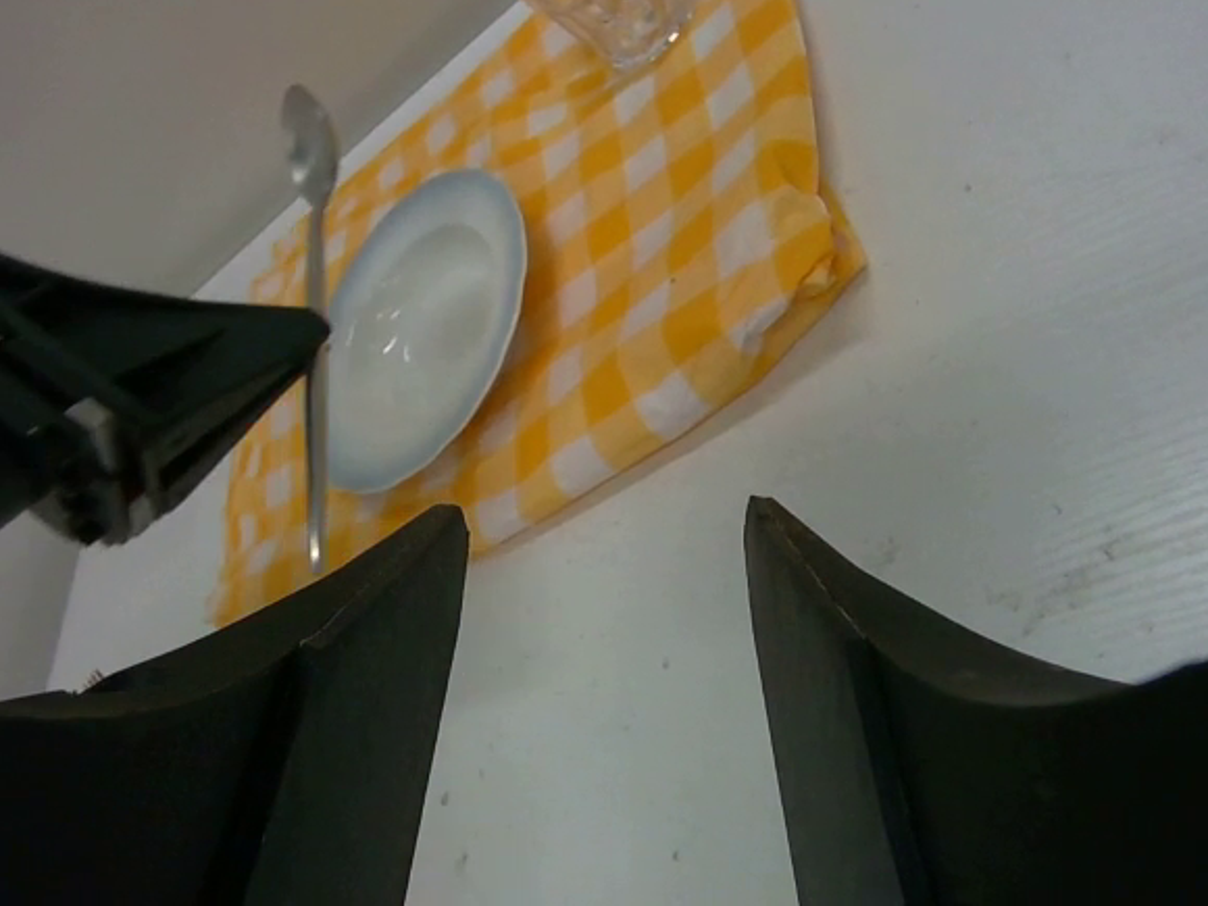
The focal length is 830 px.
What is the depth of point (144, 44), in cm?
58.3
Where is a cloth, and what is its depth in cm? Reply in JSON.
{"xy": [686, 244], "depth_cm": 33.7}
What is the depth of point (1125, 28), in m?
0.271
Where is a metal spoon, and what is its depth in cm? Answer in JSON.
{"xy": [311, 140], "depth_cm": 33.3}
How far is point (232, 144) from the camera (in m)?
0.670
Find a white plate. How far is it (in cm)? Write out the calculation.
Position in the image: (428, 300)
Opposite edges: (357, 491), (477, 171)
Apparent size = sqrt((477 - 357)**2 + (491 - 171)**2) = 342 px
Real size ~ 17.6 cm
Depth = focal length * real size / apparent size = 830 * 17.6 / 342 = 42.7 cm
